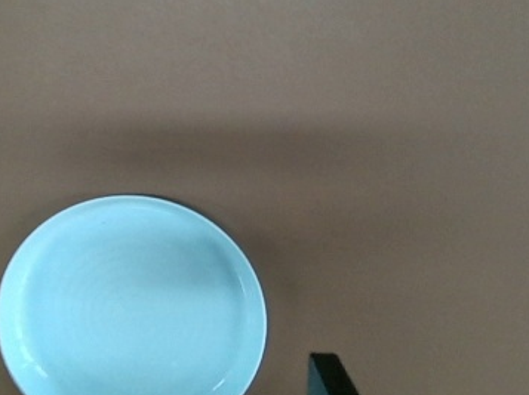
Figure out the distance from the fingertips to the light-blue plate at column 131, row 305. In centimetres, please.
Answer: around 24.1 centimetres
